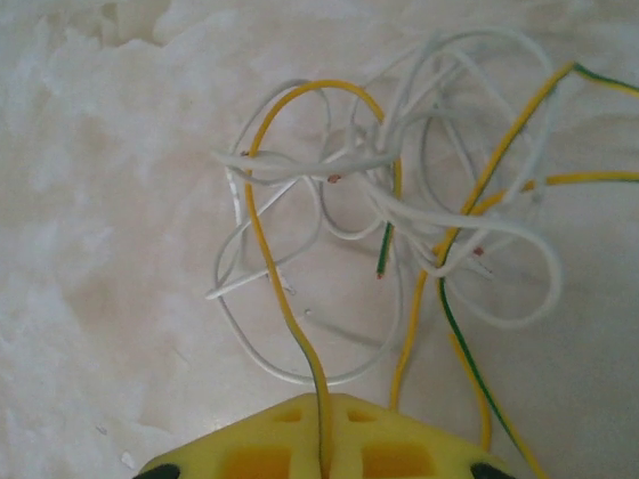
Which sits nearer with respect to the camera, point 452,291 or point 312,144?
point 452,291

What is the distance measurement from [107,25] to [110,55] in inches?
0.59

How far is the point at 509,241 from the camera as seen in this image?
0.360 ft

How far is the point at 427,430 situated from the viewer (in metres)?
0.07

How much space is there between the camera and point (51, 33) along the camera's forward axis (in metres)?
0.20

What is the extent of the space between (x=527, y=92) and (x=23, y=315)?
0.20m

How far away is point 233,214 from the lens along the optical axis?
0.477 feet

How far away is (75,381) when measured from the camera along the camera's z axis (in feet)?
0.53

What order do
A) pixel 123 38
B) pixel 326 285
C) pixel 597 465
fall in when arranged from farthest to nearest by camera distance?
pixel 123 38 > pixel 326 285 > pixel 597 465

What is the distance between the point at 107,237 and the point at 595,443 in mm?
162

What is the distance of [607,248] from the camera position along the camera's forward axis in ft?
0.33

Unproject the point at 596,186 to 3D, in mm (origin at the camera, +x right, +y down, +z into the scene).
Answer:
(65, -12, 105)

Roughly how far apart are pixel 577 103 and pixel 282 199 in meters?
0.08

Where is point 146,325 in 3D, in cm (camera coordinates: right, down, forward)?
(-5.9, 2.9, 15.2)

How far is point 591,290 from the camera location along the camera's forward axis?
4.00 inches

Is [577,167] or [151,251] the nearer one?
[577,167]

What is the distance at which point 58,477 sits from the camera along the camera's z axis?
0.513 feet

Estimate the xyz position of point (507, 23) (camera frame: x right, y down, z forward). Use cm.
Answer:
(5.0, -5.8, 12.0)

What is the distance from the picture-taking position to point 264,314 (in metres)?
0.14

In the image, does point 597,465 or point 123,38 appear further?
point 123,38

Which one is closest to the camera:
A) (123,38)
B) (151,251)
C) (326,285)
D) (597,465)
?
(597,465)

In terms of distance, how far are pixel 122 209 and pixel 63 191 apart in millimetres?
36

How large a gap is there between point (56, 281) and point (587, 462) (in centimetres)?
18.2
